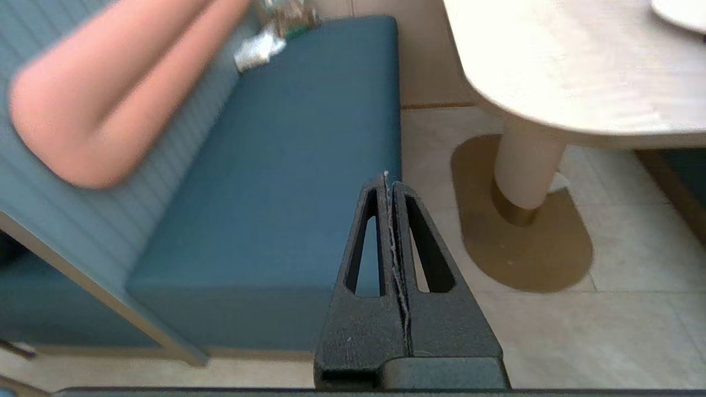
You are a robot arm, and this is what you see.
Is the spot at (144, 40) more in the foreground than the spot at (413, 177)?
(A) Yes
(B) No
Answer:
(A)
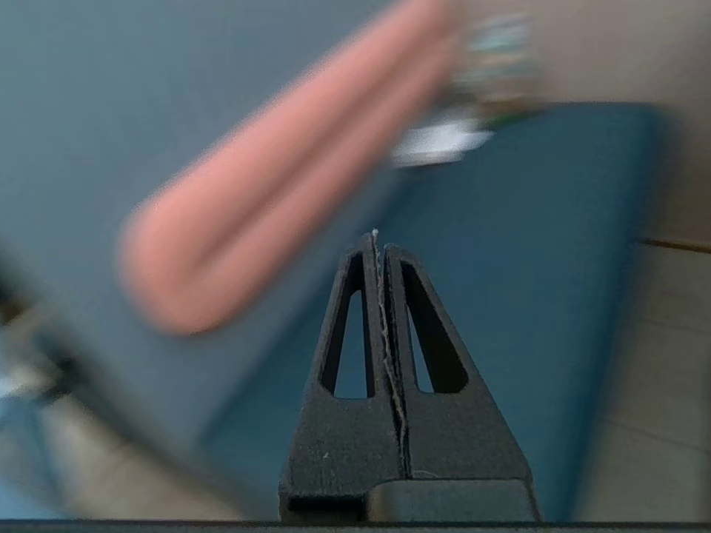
Is the spot at (662, 332) more in the foreground than the spot at (554, 380)?
(A) Yes
(B) No
Answer:
(B)
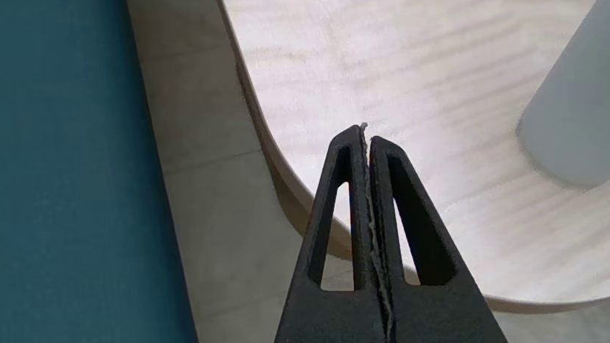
Is the spot at (294, 162) more in the foreground than the spot at (355, 50)?
(A) No
(B) Yes
Answer:
(B)
